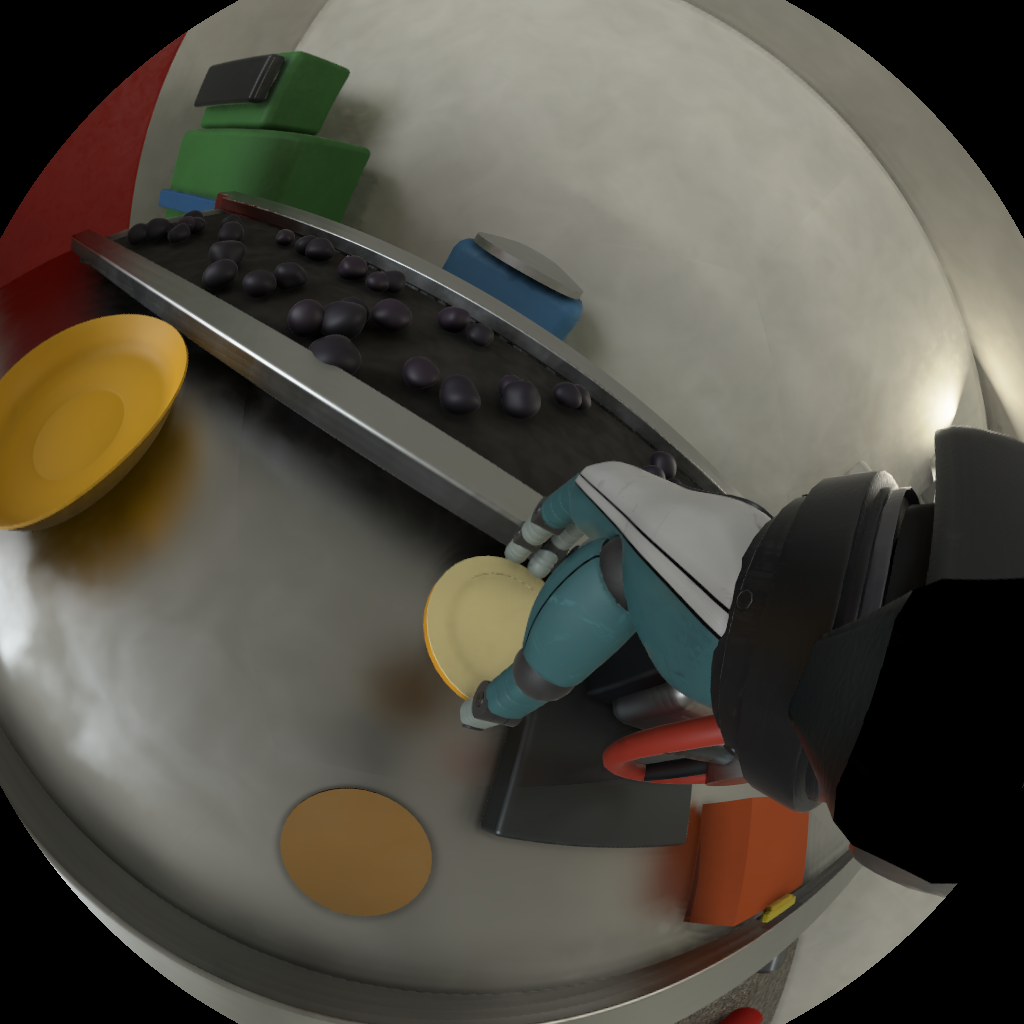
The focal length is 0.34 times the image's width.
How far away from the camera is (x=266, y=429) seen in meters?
0.28

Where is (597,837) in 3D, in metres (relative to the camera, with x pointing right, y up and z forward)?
(0.066, -0.252, 0.182)

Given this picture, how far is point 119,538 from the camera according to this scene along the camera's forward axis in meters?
0.14

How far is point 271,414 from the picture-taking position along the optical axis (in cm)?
28.9

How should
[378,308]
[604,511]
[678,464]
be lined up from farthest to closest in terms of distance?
[678,464] > [378,308] > [604,511]

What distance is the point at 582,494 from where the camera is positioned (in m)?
0.12

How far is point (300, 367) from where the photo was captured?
0.25 metres

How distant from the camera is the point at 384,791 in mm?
169

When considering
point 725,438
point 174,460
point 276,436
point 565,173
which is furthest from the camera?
point 725,438

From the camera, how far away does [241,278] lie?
1.071 feet

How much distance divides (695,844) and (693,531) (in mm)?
444

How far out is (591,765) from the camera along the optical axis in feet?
0.73

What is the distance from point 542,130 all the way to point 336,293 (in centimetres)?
197.5

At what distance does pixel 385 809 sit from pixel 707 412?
97.68 inches

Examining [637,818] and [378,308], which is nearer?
[637,818]

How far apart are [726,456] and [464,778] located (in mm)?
2603

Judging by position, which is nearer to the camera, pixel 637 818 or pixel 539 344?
pixel 637 818

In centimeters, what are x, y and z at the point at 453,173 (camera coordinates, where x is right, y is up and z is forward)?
(-35.0, 202.6, 137.4)

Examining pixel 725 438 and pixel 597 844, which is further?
pixel 725 438

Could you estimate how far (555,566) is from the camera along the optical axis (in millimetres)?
307

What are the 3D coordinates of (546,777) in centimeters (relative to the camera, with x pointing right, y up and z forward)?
(2.5, -19.2, 20.2)

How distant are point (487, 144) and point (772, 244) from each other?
1.75m

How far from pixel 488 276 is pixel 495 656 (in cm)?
162.0
